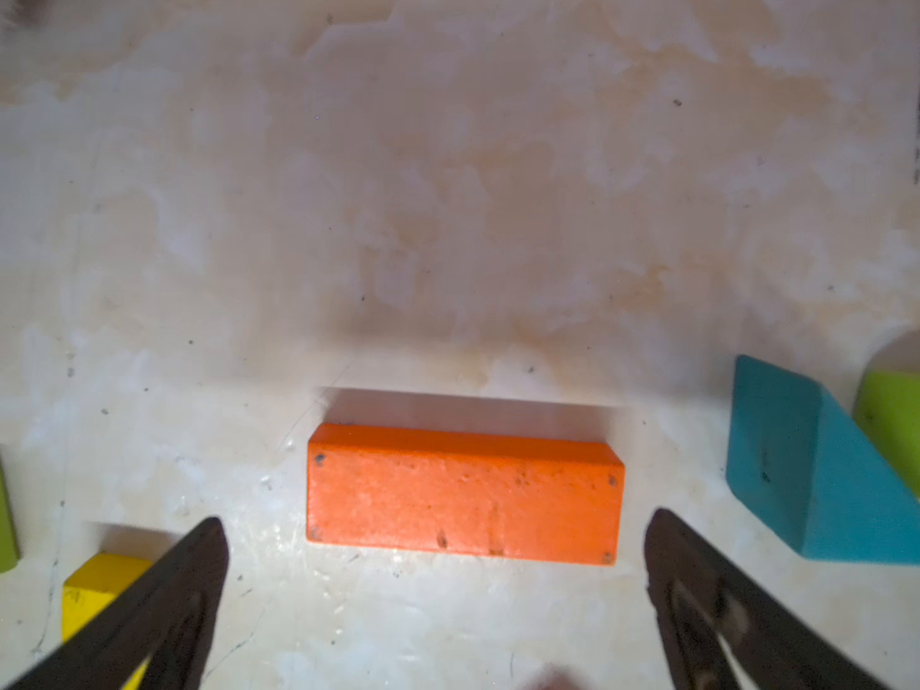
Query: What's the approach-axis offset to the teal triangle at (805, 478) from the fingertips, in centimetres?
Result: 1.6
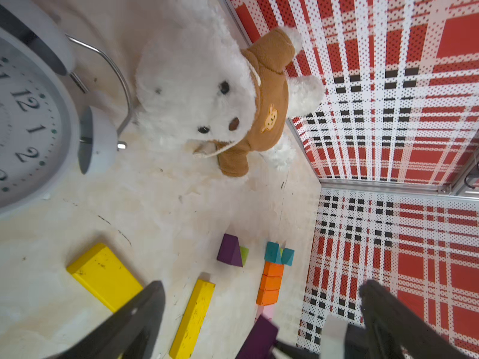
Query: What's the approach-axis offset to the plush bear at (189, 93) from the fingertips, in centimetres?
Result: 12.9
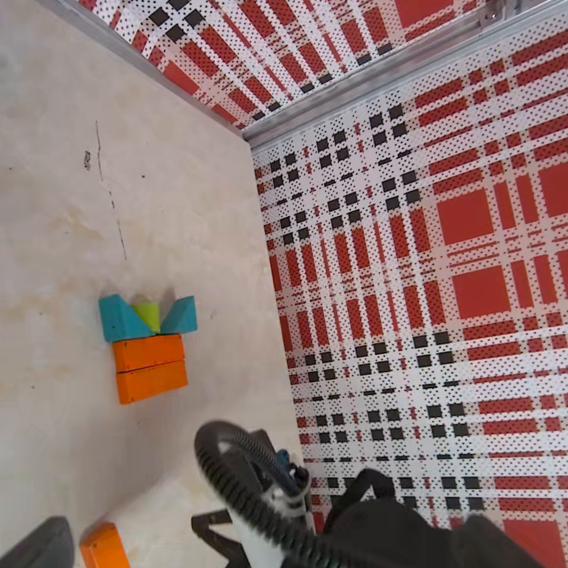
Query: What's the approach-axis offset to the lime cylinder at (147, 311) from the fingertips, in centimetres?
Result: 31.7
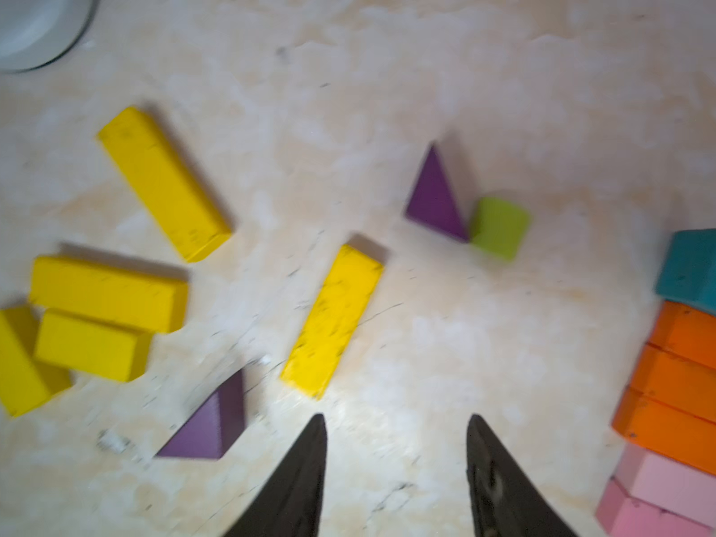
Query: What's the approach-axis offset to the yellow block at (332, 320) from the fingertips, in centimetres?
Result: 9.2
